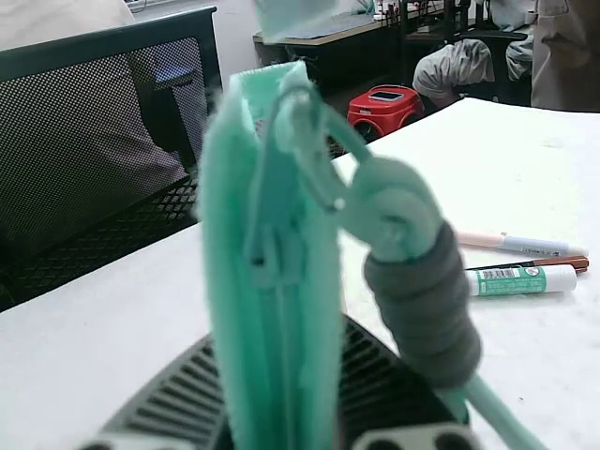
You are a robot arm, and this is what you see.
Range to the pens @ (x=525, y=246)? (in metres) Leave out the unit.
0.356
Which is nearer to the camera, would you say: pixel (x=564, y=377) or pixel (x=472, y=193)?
pixel (x=564, y=377)
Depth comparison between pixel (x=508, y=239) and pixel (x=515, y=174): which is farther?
pixel (x=515, y=174)
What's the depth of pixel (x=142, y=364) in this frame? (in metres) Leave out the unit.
0.332
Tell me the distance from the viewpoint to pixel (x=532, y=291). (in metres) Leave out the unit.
0.311
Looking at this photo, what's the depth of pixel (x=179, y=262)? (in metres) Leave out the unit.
0.441
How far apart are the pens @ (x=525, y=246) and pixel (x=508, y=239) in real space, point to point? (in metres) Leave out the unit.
0.014
